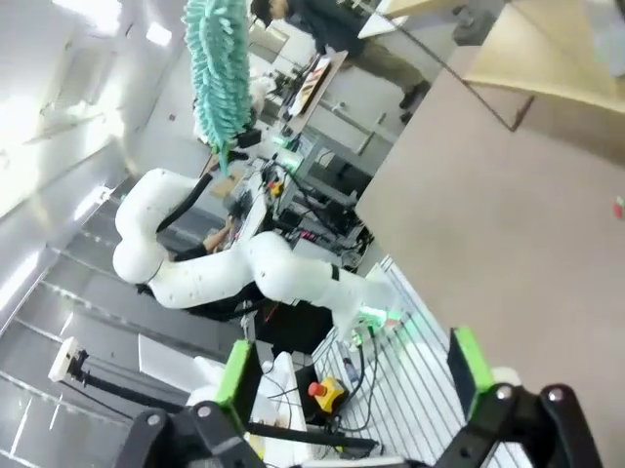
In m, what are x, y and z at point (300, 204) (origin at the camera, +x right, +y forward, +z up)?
(-0.087, 2.300, 0.239)

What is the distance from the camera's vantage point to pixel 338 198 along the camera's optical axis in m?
2.19

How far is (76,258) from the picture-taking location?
125.74 inches

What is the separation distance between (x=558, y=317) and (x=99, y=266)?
404.4 cm

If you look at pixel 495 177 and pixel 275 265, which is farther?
pixel 275 265

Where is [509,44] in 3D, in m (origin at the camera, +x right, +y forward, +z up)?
(0.309, 0.432, 0.310)

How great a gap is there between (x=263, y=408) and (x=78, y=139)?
3.06 meters

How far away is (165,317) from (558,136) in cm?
385.6

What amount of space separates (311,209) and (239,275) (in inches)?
60.37

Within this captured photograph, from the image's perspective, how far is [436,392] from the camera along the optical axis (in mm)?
677

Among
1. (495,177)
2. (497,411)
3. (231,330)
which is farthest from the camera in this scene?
(231,330)

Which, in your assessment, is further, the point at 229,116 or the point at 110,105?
the point at 110,105

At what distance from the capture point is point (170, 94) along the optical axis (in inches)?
186.46

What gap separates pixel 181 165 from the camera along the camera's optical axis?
17.574 ft

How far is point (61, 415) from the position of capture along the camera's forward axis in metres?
1.95

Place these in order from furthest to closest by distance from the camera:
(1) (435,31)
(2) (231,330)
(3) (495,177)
1. (2) (231,330)
2. (1) (435,31)
3. (3) (495,177)

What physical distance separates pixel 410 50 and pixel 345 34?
0.58 metres

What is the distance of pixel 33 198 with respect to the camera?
7.350 feet

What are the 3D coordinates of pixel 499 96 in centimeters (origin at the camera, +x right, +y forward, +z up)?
(40.2, 64.1, 31.3)

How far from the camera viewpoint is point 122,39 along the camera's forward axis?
96.12 inches

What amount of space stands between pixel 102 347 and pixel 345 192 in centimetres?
258.2

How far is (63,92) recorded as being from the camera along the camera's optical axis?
1.96 m

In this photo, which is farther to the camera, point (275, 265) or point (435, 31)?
point (435, 31)
